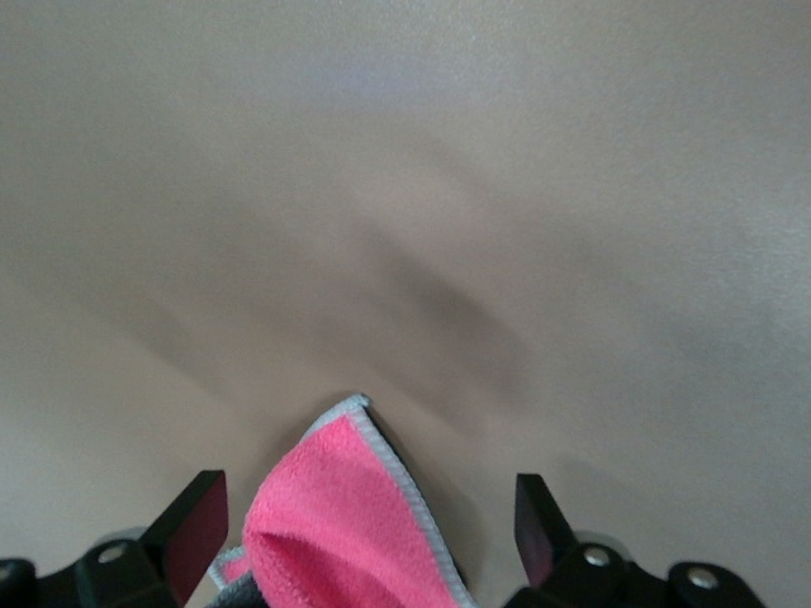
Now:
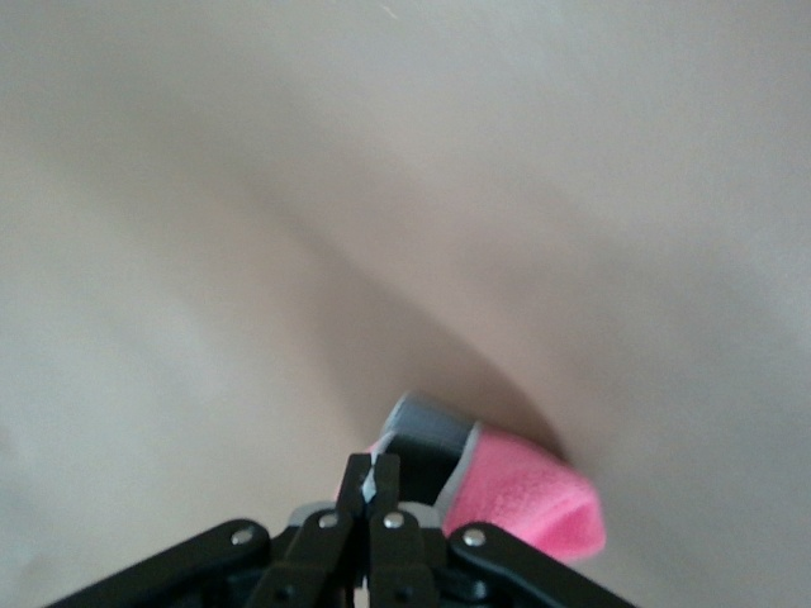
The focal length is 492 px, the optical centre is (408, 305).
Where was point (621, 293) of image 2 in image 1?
[431, 245]
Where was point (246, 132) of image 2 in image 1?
out of view
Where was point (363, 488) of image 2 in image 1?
on the gripper
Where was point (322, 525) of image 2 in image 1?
on the gripper
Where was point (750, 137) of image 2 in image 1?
out of view
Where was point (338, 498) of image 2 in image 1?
on the gripper
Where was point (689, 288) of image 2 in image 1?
[531, 220]
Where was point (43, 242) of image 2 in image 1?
out of view
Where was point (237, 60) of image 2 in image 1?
out of view
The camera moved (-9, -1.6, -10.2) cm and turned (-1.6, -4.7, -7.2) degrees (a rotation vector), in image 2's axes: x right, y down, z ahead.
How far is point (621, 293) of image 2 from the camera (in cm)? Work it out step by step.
In image 1: (431, 245)
Lens distortion: small
Corrected for the turn = (431, 245) rotated by (1.6, 4.7, 7.2) degrees = (480, 236)
Disparity in x = 480 - 621 = -141 px
Pixels from centre = 480 - 408 = 72 px
Depth = (focal length * move right - pixels from centre * move ahead) / disparity = (492 * (-9) - 72 * (-10.2)) / (-141) = (-4428 - (-734.4)) / (-141) = -3693.6 / (-141) = 26.2 cm
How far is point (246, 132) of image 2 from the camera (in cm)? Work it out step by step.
In image 1: out of view, so can't triangulate
Depth ≈ 30.3 cm
